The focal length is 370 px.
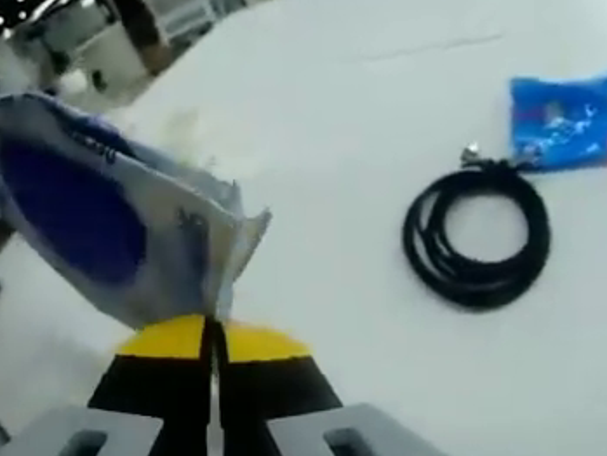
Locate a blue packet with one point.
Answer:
(573,117)

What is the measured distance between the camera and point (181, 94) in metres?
0.64

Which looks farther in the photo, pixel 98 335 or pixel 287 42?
pixel 287 42

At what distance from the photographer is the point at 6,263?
43.2 cm

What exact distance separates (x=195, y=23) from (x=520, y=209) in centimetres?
297.0

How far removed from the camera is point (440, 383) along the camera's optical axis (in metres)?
0.18

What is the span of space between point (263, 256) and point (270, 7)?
0.90 m

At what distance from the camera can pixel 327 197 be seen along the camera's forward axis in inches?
12.44

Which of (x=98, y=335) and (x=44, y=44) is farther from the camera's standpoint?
(x=44, y=44)

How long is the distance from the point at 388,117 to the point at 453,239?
169mm

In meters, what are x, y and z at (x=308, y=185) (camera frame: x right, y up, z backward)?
(0.005, 0.038, -0.334)

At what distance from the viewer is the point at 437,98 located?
0.35 meters

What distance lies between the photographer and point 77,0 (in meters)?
3.60

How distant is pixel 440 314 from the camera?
211mm

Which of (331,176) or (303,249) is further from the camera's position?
(331,176)

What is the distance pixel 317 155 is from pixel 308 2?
66.3 cm

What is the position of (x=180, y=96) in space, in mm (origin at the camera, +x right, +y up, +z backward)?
(-231, 249, -642)

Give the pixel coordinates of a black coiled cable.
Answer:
[477, 239]

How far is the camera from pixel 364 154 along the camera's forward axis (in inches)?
13.21
